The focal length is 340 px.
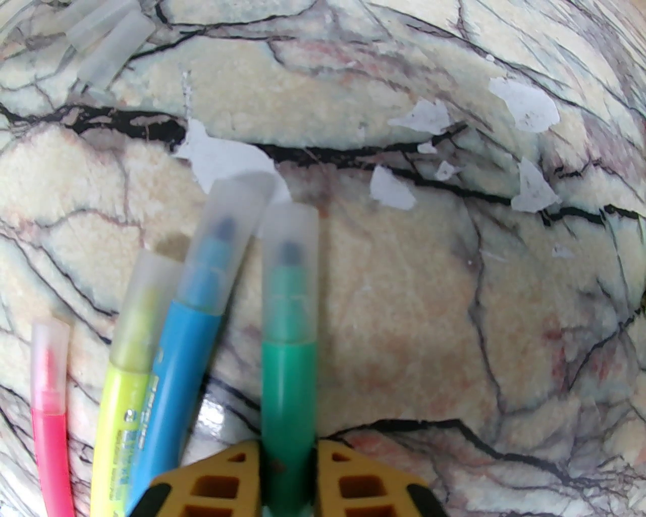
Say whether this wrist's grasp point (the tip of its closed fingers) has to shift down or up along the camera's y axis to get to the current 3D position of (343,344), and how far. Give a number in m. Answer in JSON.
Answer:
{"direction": "up", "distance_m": 0.025}

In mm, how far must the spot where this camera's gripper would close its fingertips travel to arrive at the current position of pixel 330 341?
28

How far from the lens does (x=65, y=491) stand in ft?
0.303

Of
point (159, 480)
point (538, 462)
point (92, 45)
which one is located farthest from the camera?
point (92, 45)

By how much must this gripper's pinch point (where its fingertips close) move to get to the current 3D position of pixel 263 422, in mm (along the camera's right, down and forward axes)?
(-10, -4, -3)

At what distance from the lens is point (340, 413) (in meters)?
0.094

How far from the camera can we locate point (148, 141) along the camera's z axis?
104 millimetres

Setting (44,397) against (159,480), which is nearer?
(159,480)

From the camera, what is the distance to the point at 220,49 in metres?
0.105

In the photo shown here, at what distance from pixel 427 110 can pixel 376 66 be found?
24mm

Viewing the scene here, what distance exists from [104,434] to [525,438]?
0.483ft

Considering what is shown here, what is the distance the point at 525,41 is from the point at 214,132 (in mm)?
145

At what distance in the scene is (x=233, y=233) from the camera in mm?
92

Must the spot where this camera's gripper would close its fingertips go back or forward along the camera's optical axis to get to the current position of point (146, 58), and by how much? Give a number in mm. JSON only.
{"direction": "forward", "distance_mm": 18}

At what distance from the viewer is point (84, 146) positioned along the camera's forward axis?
0.107 m

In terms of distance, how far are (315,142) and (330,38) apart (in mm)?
45

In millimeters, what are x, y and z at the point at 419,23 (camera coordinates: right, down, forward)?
(51, -94, 100)

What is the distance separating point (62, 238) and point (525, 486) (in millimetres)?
208

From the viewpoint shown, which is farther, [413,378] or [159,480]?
[413,378]

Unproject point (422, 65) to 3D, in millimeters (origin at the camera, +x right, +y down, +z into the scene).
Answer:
(47, -70, 99)

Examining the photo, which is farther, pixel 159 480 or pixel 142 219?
pixel 142 219

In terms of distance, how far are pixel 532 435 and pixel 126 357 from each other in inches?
5.63

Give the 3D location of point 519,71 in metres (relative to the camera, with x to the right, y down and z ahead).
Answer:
(0.094, -0.078, 0.096)

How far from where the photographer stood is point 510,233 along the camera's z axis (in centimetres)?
9.3

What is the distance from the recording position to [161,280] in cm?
9.2

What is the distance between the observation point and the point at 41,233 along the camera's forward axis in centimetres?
10.6

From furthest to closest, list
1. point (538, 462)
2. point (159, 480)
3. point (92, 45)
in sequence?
point (92, 45), point (538, 462), point (159, 480)
